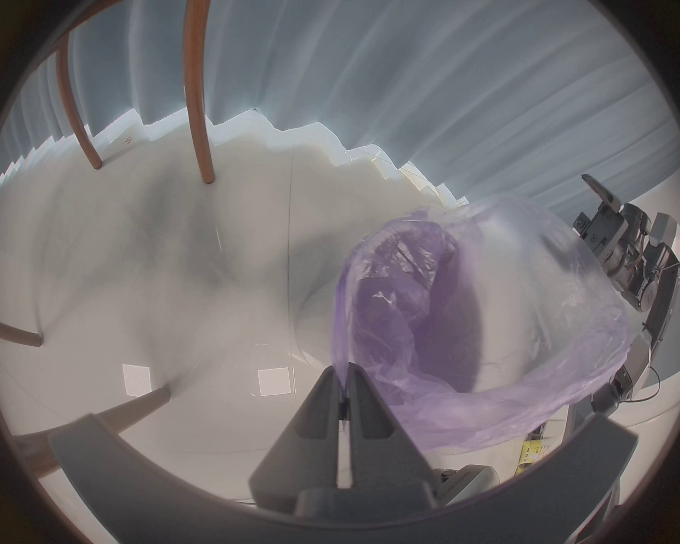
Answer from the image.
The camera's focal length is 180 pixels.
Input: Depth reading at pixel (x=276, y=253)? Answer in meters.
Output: 0.357
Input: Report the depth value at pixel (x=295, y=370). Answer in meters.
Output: 0.313
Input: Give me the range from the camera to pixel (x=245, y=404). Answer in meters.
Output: 0.252
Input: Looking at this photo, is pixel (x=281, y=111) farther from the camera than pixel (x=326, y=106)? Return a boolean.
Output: False
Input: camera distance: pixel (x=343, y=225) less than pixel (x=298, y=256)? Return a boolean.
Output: False
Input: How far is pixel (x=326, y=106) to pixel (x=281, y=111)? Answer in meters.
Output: 0.150
